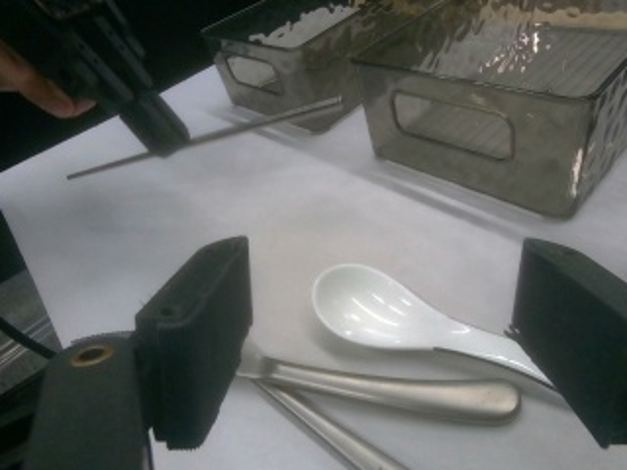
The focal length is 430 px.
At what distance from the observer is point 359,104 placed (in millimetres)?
389

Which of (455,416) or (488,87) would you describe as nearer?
(455,416)

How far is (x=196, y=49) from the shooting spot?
0.935 m

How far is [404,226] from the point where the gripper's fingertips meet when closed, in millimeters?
158

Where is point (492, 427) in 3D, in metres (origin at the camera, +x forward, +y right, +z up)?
(0.167, 0.073, -0.078)

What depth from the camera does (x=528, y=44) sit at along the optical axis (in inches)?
15.31

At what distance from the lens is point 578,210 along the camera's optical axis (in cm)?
23.3

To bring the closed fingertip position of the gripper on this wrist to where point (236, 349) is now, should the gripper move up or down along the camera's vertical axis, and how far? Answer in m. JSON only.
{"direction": "down", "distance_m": 0.017}

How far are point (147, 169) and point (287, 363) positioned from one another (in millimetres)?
282

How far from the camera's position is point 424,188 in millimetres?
284

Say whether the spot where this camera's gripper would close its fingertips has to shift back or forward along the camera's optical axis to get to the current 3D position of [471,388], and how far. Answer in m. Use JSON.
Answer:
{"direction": "forward", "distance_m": 0.062}

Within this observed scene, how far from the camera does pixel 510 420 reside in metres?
0.167

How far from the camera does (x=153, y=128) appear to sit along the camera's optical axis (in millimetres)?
293

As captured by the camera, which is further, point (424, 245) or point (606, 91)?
point (424, 245)

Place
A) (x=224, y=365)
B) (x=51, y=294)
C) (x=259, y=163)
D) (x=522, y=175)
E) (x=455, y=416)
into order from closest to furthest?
(x=224, y=365)
(x=455, y=416)
(x=522, y=175)
(x=51, y=294)
(x=259, y=163)

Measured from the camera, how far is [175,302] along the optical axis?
0.073 m

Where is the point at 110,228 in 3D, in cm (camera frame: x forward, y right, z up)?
(35.4, -16.2, 0.6)

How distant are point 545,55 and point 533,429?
33.6 centimetres

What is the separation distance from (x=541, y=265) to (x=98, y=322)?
270mm

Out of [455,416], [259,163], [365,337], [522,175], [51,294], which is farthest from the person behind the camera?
[259,163]

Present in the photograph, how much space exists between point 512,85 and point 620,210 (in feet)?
0.537

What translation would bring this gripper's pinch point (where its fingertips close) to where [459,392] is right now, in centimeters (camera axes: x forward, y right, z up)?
(6.2, 4.4, -5.9)

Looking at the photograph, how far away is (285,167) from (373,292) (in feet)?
0.550

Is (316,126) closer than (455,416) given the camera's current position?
No

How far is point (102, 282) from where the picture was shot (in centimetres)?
30.6

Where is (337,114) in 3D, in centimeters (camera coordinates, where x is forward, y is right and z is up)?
(37.5, 2.2, 10.6)
